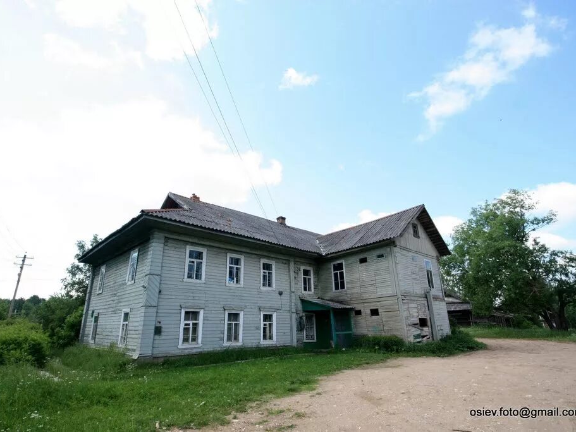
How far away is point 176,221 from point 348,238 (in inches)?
467

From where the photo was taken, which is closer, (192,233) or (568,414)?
(568,414)

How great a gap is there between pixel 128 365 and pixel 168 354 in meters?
1.51

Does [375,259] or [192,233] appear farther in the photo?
[375,259]

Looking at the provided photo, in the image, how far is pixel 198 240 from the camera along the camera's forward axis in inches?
551

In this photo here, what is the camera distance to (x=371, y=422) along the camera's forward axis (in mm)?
5429

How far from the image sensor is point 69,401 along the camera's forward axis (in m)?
6.52

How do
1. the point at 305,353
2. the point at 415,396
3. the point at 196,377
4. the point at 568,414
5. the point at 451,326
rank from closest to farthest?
the point at 568,414
the point at 415,396
the point at 196,377
the point at 305,353
the point at 451,326

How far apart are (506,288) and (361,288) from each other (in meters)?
19.0

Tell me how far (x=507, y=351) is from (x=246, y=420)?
627 inches

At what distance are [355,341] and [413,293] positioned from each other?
4347mm

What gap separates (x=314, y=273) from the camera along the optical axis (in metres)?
19.8

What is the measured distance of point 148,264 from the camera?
1240 cm

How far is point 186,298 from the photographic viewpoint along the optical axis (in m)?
13.0

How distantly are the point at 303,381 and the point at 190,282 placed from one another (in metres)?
6.69

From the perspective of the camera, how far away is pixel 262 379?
9.07m

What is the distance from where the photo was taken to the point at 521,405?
6214mm

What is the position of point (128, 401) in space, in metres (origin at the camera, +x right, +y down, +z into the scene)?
(-3.60, 4.19, 6.91)

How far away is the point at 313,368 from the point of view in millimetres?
10789

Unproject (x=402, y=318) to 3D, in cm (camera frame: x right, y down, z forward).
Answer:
(584, 528, 1634)

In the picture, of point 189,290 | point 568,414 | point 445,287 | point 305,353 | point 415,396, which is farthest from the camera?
point 445,287

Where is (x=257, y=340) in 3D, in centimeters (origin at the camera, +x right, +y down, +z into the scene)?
(-150, 595, 1485)
